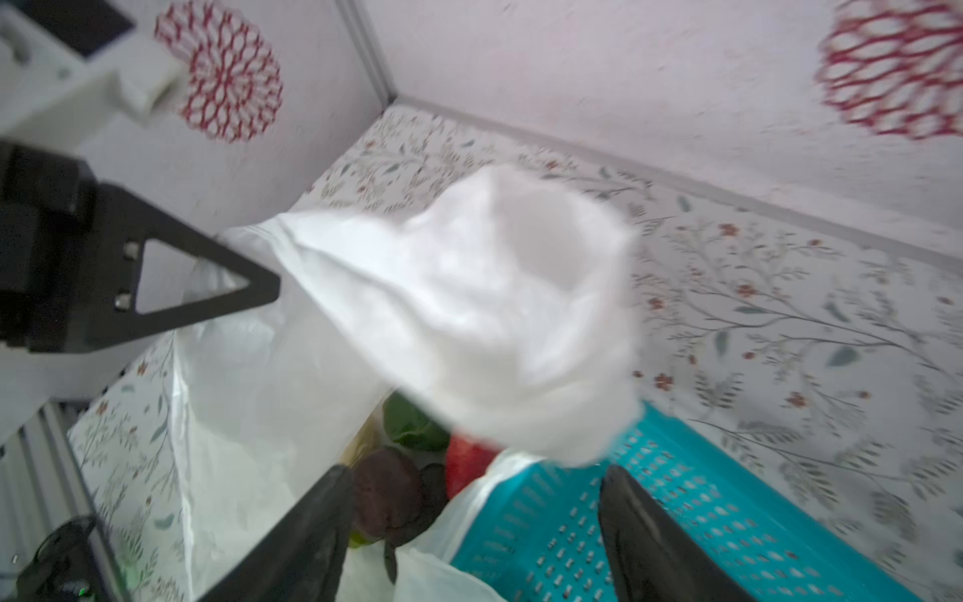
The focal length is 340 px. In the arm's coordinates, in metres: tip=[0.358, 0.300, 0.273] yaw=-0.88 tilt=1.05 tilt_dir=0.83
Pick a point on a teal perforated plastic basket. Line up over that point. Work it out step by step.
Teal perforated plastic basket: at (533, 548)
Where the gripper would land: (538, 507)
Offset right in the picture ≈ -0.010 m
Offset up in the picture ≈ -0.027 m
Picture right, in the arm's axes = (cos(yaw), sin(yaw)) = (cos(-0.88), sin(-0.88)) = (0.637, -0.771)
Picture up, in the arm's axes = (-sin(yaw), cos(yaw)) = (0.771, 0.637)
Move = offset right × picture right + offset up × picture up = -0.010 × (0.637, -0.771) + (-0.027) × (0.771, 0.637) = (-0.027, -0.009) m
Target = tip + move = (0.358, 0.300) + (-0.027, -0.009) = (0.331, 0.291) m
Distance to move = √((-0.027)² + (-0.009)²) = 0.028 m
Lined up before the move (within 0.02 m)? 0.028 ≥ 0.02, so no
